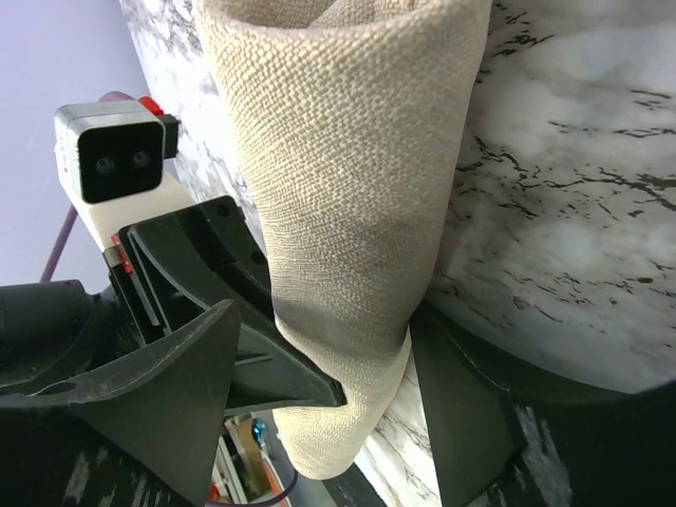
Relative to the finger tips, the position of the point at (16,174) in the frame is higher.
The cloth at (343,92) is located 9 centimetres from the end effector's fingertips.
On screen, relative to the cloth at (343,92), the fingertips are lower.
